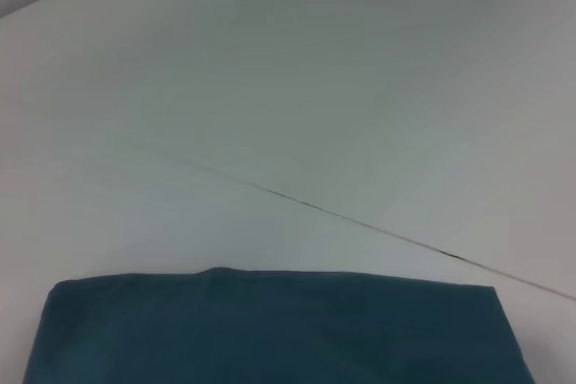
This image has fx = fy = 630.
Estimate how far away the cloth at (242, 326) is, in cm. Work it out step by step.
Physical size ≈ 28.1 cm
Edge pixels: (40, 326), (509, 326)
Size in pixels = 509 - 40 = 469 px
Distance = focal length * physical size / size in pixels = 630 * 28.1 / 469 = 37.7 cm
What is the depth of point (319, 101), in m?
0.616
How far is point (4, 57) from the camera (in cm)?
80.4
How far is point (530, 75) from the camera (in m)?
0.607
